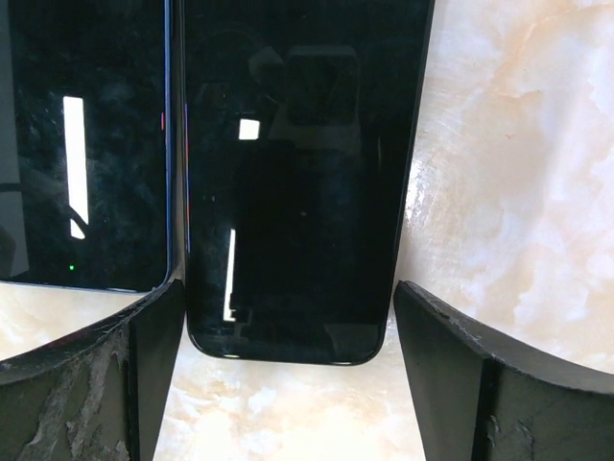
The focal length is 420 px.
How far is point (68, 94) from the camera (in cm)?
12.5
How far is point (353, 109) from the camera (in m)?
0.129
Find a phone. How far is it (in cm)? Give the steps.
Location: (304, 69)
Edges: (186, 181), (406, 181)
Size in the image = 406 - 186 = 220 px
Real size ≈ 7.1 cm
Distance from the camera = focal length × real size / size in the image = 420 × 7.1 / 220 = 13.6 cm
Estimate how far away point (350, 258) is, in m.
0.143
